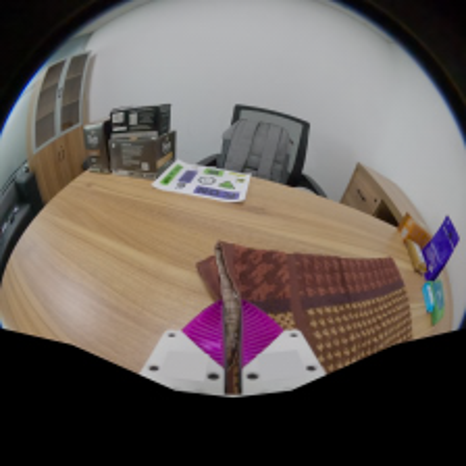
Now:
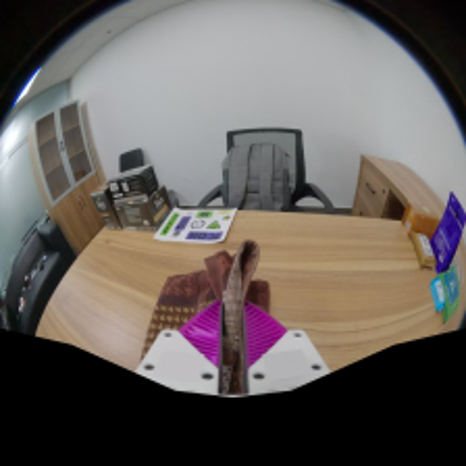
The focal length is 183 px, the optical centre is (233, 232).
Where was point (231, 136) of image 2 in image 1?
[239, 110]
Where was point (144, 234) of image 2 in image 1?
[139, 180]
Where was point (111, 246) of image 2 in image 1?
[93, 190]
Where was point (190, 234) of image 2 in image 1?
[198, 188]
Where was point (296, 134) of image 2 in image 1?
[304, 125]
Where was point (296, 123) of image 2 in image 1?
[303, 116]
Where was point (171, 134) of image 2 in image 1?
[171, 97]
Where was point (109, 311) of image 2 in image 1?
[83, 271]
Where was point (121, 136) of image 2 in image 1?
[119, 91]
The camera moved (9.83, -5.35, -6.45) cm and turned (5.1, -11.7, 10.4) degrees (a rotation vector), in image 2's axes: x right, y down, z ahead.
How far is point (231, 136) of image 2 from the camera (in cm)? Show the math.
Match in image 1: (239, 110)
Lens distortion: too large to triangulate
Depth by eye ≈ 90.8 cm
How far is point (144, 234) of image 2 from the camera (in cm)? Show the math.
Match in image 1: (139, 180)
Lens distortion: too large to triangulate
Depth by eye ≈ 46.9 cm
